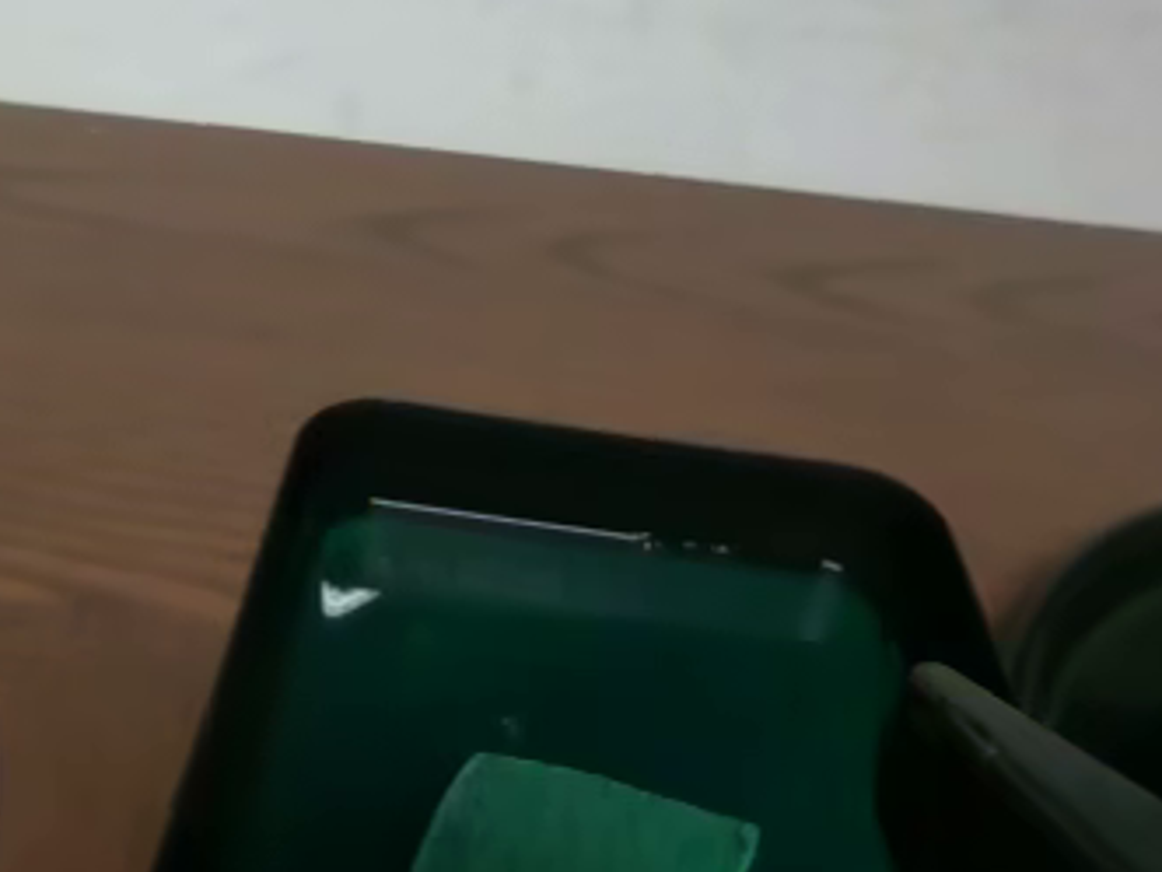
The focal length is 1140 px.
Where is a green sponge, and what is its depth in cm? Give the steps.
Pixel: (565, 859)
Edge pixels: (418, 850), (750, 850)
Size in the image = 750 − 418 = 332 px
Actual size ≈ 7.1 cm
Distance from the camera = focal length × actual size / size in the image = 1140 × 7.1 / 332 = 24.4 cm
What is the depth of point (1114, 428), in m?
0.45
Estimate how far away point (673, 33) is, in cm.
57.8
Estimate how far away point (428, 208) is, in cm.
55.4
